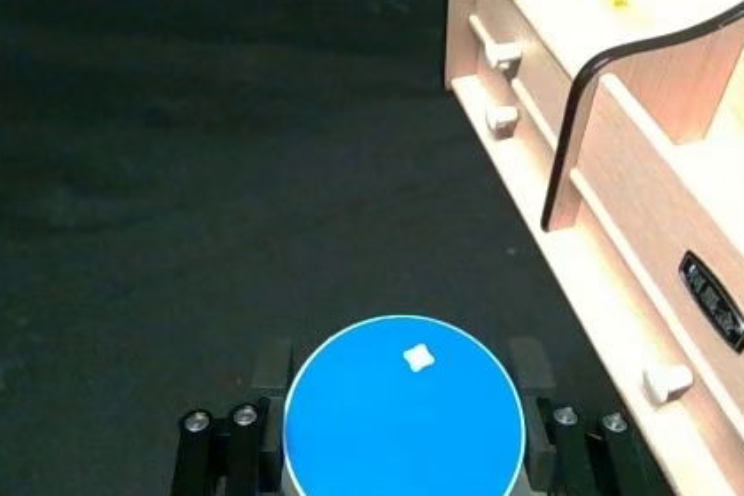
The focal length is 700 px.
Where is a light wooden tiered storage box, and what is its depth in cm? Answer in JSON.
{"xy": [638, 208], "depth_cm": 22.6}
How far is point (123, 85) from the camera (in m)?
0.385
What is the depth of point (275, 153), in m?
0.343
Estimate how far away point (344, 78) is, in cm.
38.4
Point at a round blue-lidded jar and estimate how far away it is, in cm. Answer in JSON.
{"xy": [403, 420], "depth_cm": 13.7}
